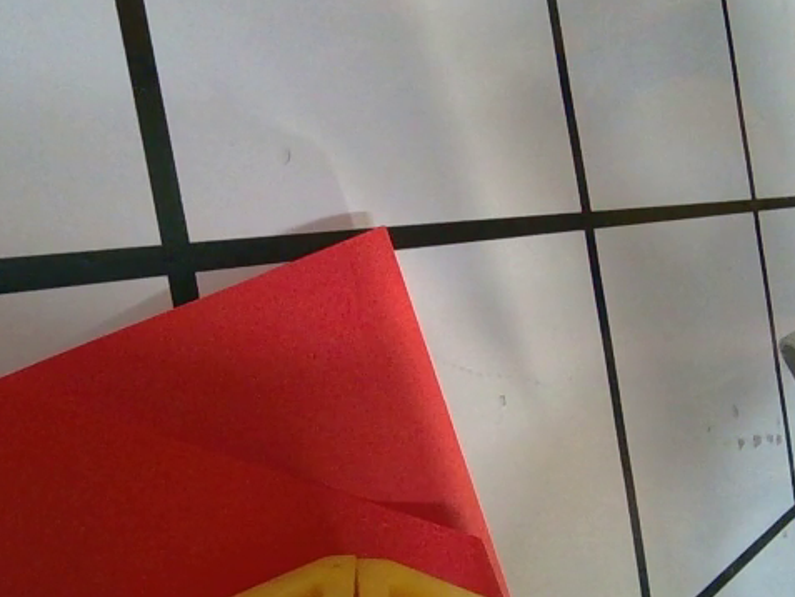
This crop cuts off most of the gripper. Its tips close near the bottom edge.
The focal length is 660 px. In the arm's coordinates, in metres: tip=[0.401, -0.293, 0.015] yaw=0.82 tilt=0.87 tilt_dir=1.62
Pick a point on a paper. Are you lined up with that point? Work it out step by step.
Paper: pixel (197, 447)
Where the gripper would land if lowered vertically: (329, 584)
Gap right in the image ≈ -0.023 m
Gap up in the image ≈ 0.021 m
Image right, in the arm's axes = (cos(yaw), sin(yaw)) = (cos(0.82), sin(0.82)) = (0.682, 0.731)
Image up, in the arm's axes = (-sin(yaw), cos(yaw)) = (-0.731, 0.682)
Move = gap right × image right + gap up × image up = -0.023 × (0.682, 0.731) + 0.021 × (-0.731, 0.682) = (-0.031, -0.002) m
Goal = tip + move = (0.401, -0.293) + (-0.031, -0.002) = (0.370, -0.295) m
Length of the move = √((-0.031)² + (-0.002)²) = 0.031 m
Lined up (within 0.02 m)? 0.031 ≥ 0.02, so no
